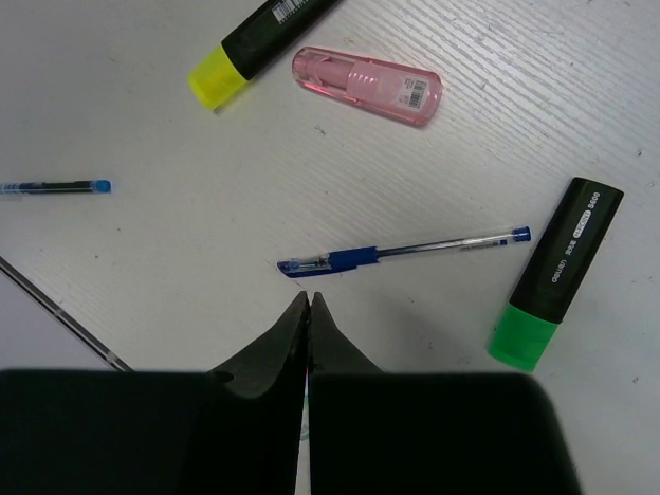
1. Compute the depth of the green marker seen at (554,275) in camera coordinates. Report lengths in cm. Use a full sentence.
The distance between the lens and the green marker seen at (554,275) is 21.0 cm.
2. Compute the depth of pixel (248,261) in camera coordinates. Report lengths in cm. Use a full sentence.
The distance between the lens and pixel (248,261) is 28.2 cm.
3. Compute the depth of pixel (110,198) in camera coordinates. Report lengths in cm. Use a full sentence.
The distance between the lens and pixel (110,198) is 31.0 cm.
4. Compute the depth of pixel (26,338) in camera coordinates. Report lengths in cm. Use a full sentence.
The distance between the lens and pixel (26,338) is 37.0 cm.
